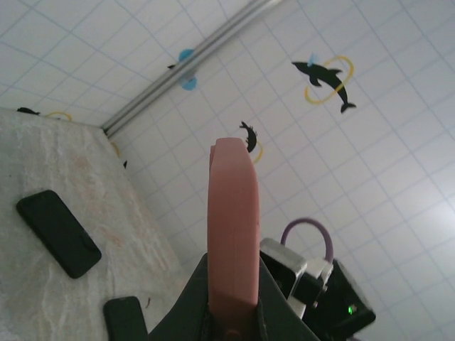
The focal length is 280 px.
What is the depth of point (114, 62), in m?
0.60
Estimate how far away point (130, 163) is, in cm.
81.9
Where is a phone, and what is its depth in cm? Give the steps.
Pixel: (43, 209)
Edges: (31, 195), (89, 269)
Size in pixels = √((89 − 31)² + (269 − 195)²) = 94 px
Real size ≈ 14.9 cm
Depth = focal length × real size ÷ size in pixels = 280 × 14.9 ÷ 94 = 44.4 cm
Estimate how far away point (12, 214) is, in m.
0.40
